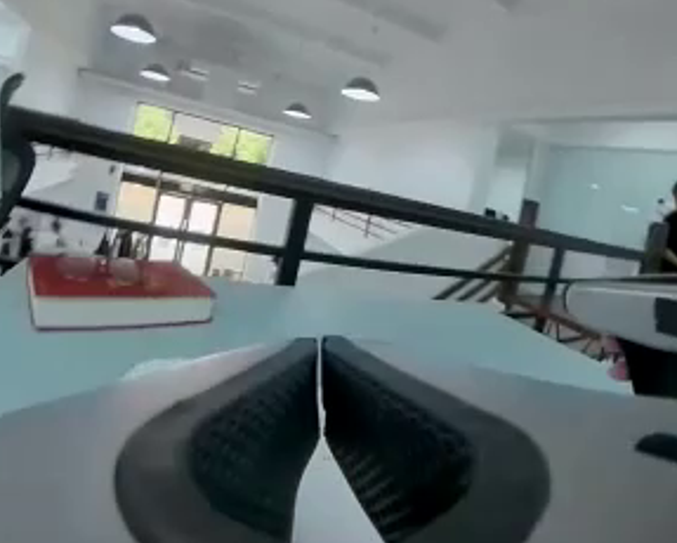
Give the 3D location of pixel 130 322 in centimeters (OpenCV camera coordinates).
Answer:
(-29.7, 8.6, 48.4)

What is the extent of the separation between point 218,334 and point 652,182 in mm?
5537

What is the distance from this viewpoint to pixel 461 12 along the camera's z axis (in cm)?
402.5

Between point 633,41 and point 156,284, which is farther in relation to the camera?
point 633,41

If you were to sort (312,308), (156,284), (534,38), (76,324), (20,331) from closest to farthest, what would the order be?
(20,331) → (76,324) → (156,284) → (312,308) → (534,38)

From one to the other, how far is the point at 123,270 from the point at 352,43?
242.87 inches

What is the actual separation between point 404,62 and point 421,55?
39.2cm

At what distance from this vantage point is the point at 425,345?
749mm

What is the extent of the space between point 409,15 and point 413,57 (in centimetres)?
114.5

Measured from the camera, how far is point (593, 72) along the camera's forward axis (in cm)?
295.6

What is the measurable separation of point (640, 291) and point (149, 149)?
945mm

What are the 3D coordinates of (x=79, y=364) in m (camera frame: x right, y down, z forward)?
(-0.295, 0.124, 0.367)

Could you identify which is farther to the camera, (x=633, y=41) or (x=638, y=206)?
(x=638, y=206)

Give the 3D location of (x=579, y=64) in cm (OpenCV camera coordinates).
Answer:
(275.0, -211.7, 308.1)

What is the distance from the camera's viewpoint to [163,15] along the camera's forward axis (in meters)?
4.415

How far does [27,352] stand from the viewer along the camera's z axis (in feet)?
1.115

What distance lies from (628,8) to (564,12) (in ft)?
2.686

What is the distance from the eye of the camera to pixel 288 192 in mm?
994

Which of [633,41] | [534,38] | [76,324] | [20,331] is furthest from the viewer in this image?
[534,38]

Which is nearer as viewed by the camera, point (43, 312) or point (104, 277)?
point (43, 312)

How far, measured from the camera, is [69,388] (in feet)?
1.078

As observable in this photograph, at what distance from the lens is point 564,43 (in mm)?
3173

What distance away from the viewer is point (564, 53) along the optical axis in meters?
3.198
